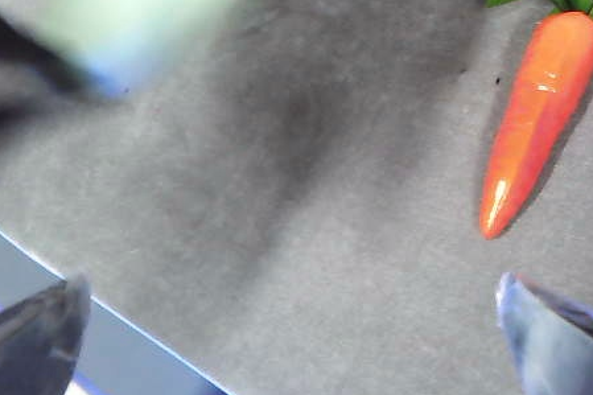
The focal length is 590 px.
Vertical offset of the carrot at (558, 68) w.r.t. gripper axis, tool frame. In m, please.
Up: 0.007 m
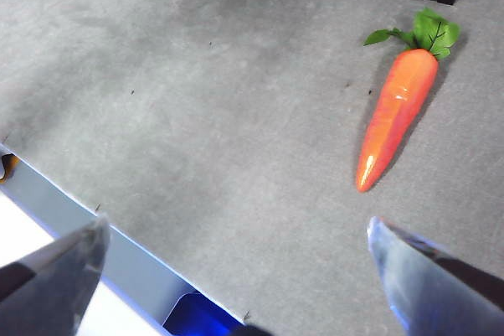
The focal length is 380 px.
Vertical offset of the carrot at (432, 36) w.r.t. gripper axis, tool frame.
a: down: 0.047 m b: up: 0.047 m
b
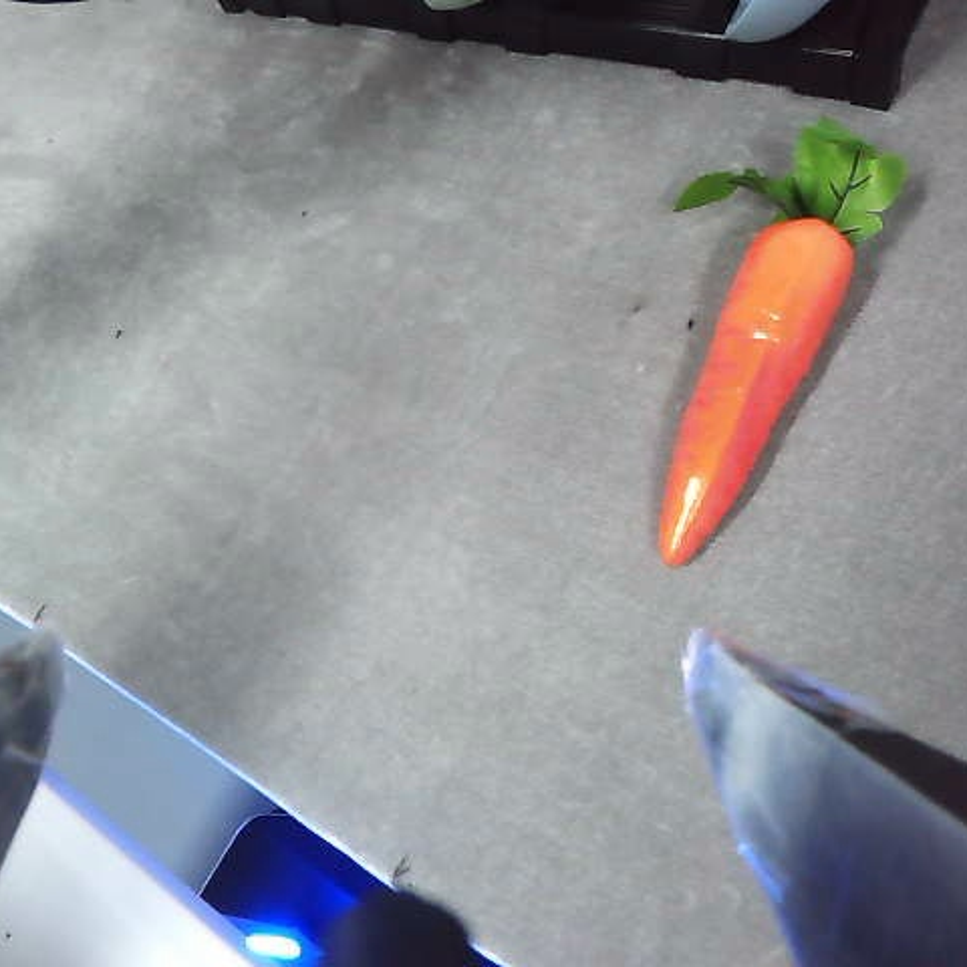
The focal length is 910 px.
Vertical offset of the carrot at (790, 287) w.r.t. gripper axis, tool frame. In m, please.
Up: 0.018 m
